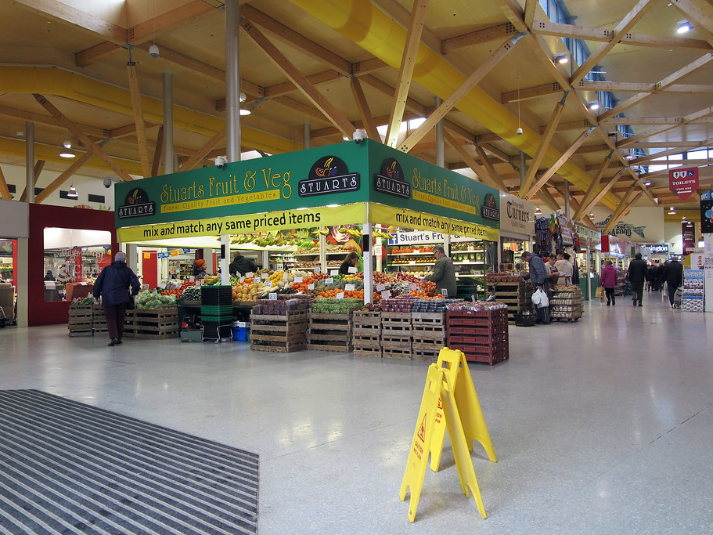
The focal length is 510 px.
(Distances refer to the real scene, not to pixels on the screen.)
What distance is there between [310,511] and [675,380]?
15.6 ft

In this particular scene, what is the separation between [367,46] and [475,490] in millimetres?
8392

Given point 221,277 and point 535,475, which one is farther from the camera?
point 221,277

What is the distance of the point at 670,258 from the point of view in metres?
33.4

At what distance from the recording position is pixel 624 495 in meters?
2.78

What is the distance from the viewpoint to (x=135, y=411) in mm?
4625

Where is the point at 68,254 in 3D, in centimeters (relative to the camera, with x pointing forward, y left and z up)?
(1642, 941, 44)

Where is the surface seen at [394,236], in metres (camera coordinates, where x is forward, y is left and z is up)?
(15.00, -1.12, 0.90)

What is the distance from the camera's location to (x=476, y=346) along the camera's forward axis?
680 cm

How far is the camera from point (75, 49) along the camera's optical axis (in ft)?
34.9

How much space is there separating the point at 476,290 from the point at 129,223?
830 centimetres

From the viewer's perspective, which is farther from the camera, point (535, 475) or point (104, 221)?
point (104, 221)

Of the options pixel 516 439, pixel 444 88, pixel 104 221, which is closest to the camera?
pixel 516 439

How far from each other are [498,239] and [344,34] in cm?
742

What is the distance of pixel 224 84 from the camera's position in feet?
42.6

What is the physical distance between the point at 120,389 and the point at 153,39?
752cm

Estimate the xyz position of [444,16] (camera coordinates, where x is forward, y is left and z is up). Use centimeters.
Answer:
(1022, -176, 501)

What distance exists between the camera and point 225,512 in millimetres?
2632

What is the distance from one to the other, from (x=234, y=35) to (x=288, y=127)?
7790mm

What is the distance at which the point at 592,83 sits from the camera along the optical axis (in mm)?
13294

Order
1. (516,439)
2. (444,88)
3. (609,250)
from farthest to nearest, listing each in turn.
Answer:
(609,250) > (444,88) > (516,439)

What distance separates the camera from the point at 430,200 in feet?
32.7

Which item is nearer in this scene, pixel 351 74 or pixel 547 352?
pixel 547 352
